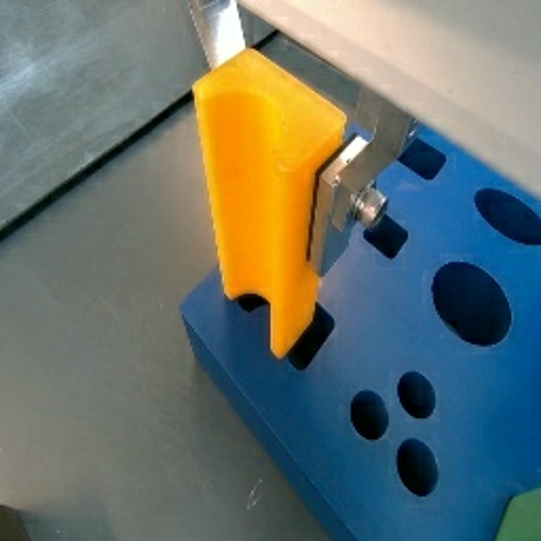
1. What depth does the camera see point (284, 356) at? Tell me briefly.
About 178 mm from the camera.
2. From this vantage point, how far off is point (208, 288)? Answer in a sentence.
I'd estimate 198 mm.
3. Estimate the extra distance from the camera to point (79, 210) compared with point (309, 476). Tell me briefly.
Around 145 mm, I think.
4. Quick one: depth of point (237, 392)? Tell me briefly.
Looks like 178 mm.
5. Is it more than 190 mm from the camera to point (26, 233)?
yes
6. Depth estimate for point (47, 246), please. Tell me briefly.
280 mm, roughly.
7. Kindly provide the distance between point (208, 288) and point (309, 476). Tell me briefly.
Estimated: 96 mm.
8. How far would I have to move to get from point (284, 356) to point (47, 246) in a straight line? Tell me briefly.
~227 mm
